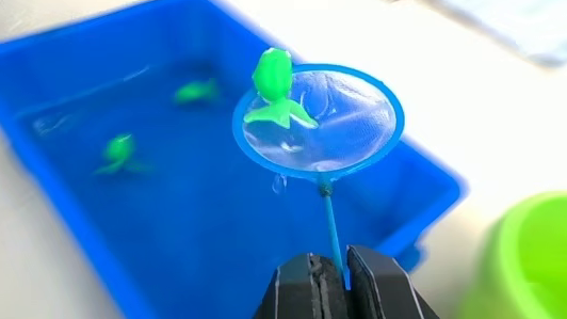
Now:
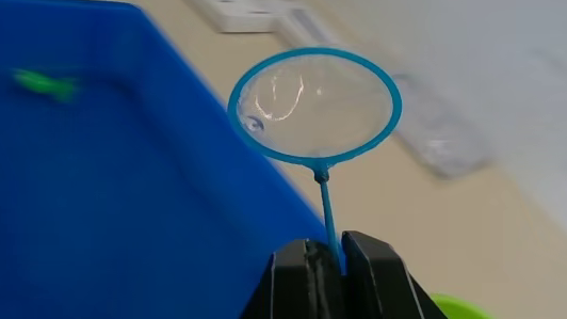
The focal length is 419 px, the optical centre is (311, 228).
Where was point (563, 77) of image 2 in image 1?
out of view
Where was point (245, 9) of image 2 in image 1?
out of view
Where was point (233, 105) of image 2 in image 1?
moved
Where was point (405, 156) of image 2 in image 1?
[503, 55]
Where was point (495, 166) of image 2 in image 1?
out of view
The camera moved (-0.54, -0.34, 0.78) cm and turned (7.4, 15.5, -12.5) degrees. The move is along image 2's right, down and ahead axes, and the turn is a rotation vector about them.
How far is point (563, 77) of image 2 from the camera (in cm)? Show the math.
In image 1: out of view, so can't triangulate
Estimated depth ≈ 59.7 cm
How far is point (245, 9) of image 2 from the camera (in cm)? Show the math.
In image 1: out of view, so can't triangulate
Estimated depth ≈ 57.2 cm
